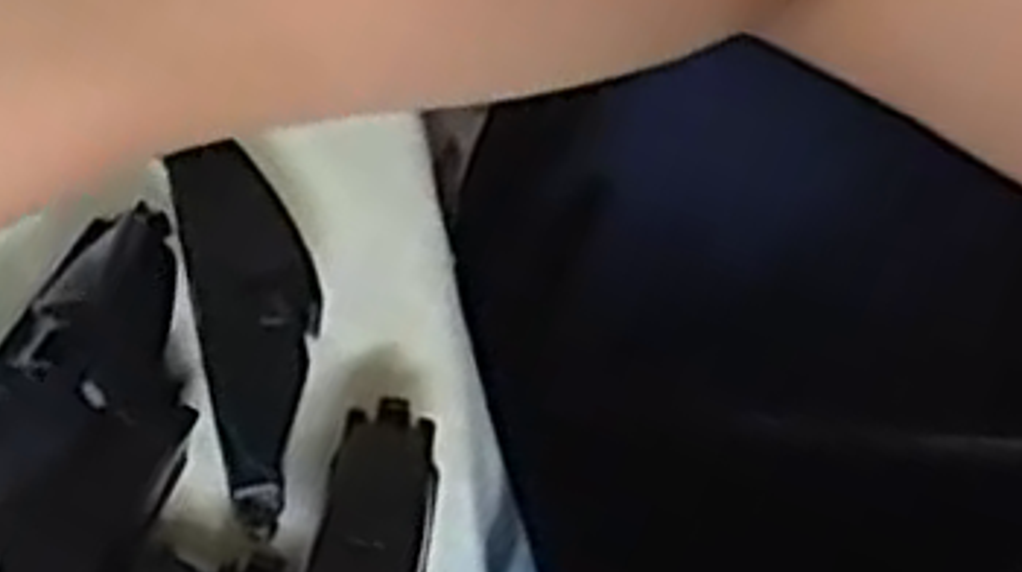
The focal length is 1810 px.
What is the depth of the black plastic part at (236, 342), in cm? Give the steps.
Edge pixels: (200, 146), (273, 539)
True size ~ 7.2 cm
Size in pixels = sqrt((273 - 200)**2 + (539 - 146)**2) = 400 px
Depth = focal length * true size / size in pixels = 1810 * 7.2 / 400 = 32.6 cm
